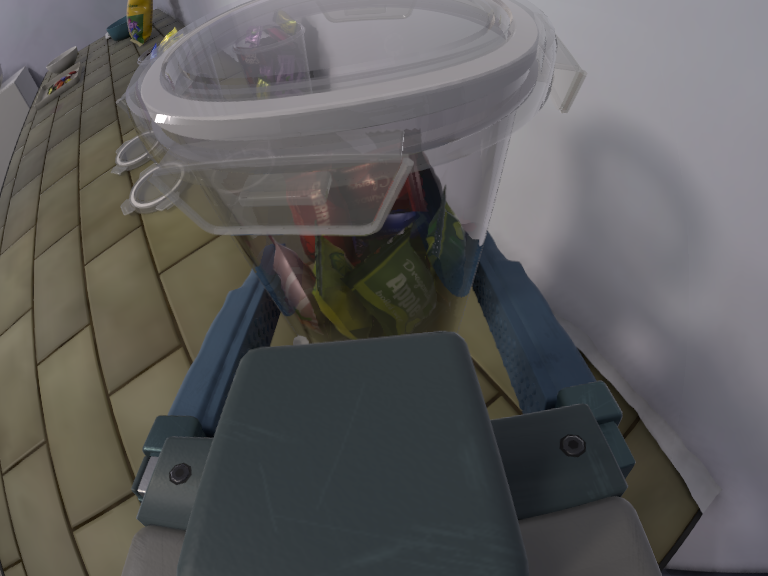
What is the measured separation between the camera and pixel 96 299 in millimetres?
359

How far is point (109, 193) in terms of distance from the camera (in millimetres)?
465

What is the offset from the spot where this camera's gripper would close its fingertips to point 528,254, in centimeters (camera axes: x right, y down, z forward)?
(12.1, -1.0, 12.9)

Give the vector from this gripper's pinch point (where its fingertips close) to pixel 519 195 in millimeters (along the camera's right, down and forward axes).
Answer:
(104, -51, 100)

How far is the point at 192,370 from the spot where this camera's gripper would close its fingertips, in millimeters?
95

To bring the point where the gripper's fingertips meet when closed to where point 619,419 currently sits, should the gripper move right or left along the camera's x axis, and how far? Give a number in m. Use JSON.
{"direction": "right", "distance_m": 0.055}

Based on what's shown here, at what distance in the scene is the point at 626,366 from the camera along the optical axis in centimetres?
25.6

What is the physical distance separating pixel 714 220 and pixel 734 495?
9.21 inches

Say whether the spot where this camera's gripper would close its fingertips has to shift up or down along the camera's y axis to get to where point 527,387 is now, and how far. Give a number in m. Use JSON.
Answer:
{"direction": "down", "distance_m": 0.041}

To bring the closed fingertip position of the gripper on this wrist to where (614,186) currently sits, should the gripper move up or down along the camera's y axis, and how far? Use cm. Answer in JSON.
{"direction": "up", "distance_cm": 4.2}

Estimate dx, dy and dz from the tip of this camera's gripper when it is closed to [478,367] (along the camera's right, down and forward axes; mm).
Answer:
(79, 79, 126)

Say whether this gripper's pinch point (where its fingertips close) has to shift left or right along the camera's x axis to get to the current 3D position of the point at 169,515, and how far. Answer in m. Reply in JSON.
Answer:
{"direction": "left", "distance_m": 0.030}

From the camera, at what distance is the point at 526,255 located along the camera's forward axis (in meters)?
0.300

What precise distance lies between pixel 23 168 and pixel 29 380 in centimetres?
63.0

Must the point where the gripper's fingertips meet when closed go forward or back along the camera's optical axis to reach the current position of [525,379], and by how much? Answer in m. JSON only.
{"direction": "back", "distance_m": 0.078}

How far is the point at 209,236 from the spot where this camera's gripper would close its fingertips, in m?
0.294

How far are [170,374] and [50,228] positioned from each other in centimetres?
39.5

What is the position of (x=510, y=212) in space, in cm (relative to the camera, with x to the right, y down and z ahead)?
(9.8, -5.9, 28.8)

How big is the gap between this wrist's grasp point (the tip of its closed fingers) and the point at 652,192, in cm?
15.2

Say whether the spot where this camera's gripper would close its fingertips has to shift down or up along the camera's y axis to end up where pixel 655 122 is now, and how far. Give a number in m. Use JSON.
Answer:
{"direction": "up", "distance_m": 0.064}
